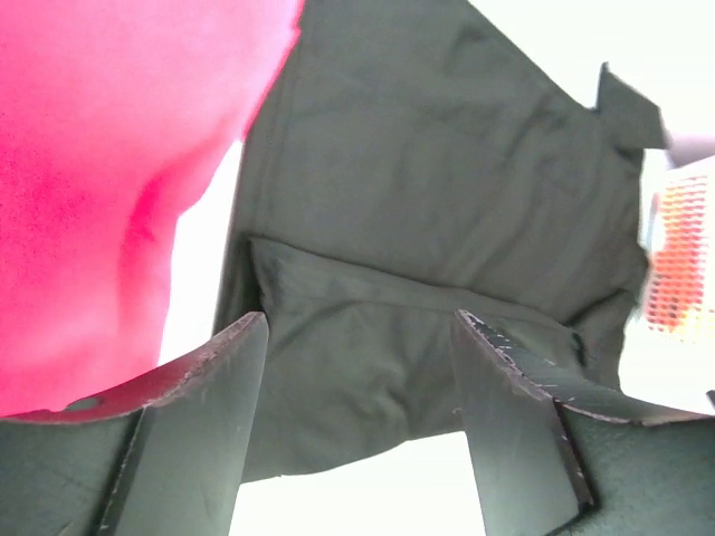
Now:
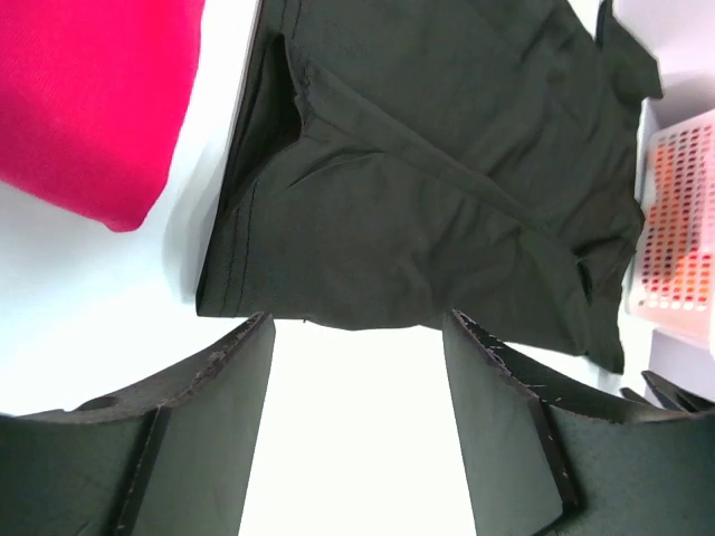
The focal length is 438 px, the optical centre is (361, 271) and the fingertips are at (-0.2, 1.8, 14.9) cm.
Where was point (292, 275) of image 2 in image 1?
[266, 440]
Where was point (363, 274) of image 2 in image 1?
[338, 419]
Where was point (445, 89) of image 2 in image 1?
[422, 217]
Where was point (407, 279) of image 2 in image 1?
[383, 412]
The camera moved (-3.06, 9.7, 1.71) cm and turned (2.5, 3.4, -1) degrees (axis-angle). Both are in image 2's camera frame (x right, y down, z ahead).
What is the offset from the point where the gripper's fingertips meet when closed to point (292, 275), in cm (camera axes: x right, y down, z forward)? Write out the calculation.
In image 1: (266, 440)
Lens distortion: small
Corrected for the turn = (266, 440) rotated by (-2.5, -3.4, 1) degrees = (233, 463)
Parallax in y = 463 − 275 = 188 px
Pixels from centre = 463 − 271 = 192 px
Depth = (focal length × move down − pixels from centre × move ahead) / parallax = (438 × 9.7 − 192 × 1.71) / 188 = (4248.6 − 328.32) / 188 = 3920.28 / 188 = 20.9 cm
Right of the camera = (x − centre x) × depth / focal length = (292 − 361) × 20.9 / 438 = -3.3 cm
Down from the camera = (y − centre y) × depth / focal length = (275 − 271) × 20.9 / 438 = 0.2 cm
From the fingertips = (right, down, depth) − fingertips = (-3.3, 0.2, 20.9) − (-0.2, 1.8, 14.9) = (-3.1, -1.6, 6.0) cm
If I closed now, would that point be between the fingertips? no
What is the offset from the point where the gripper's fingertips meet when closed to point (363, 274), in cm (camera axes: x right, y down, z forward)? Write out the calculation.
In image 1: (338, 419)
Lens distortion: small
Corrected for the turn = (338, 419) rotated by (-2.5, -3.4, 1) degrees = (308, 441)
Parallax in y = 441 − 274 = 167 px
Pixels from centre = 441 − 271 = 170 px
Depth = (focal length × move down − pixels from centre × move ahead) / parallax = (438 × 9.7 − 170 × 1.71) / 167 = (4248.6 − 290.7) / 167 = 3957.9 / 167 = 23.7 cm
Right of the camera = (x − centre x) × depth / focal length = (363 − 361) × 23.7 / 438 = 0.1 cm
Down from the camera = (y − centre y) × depth / focal length = (274 − 271) × 23.7 / 438 = 0.2 cm
From the fingertips = (right, down, depth) − fingertips = (0.1, 0.2, 23.7) − (-0.2, 1.8, 14.9) = (0.3, -1.6, 8.8) cm
If I closed now, would that point be between the fingertips? no
